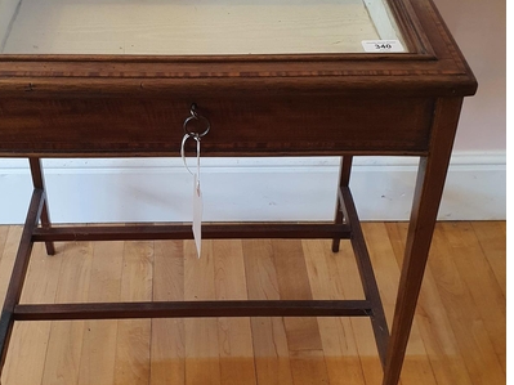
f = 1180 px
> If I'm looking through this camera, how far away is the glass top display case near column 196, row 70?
1.25 m
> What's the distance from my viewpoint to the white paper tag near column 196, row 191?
1.35 m
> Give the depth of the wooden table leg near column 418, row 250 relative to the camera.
1.38 m
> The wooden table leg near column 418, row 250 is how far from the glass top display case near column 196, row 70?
0.35 m
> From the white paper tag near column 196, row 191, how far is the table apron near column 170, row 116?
0.11 m
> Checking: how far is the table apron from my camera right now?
1.28 m
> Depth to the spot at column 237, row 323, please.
1.78 m
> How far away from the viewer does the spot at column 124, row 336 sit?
1.76 m
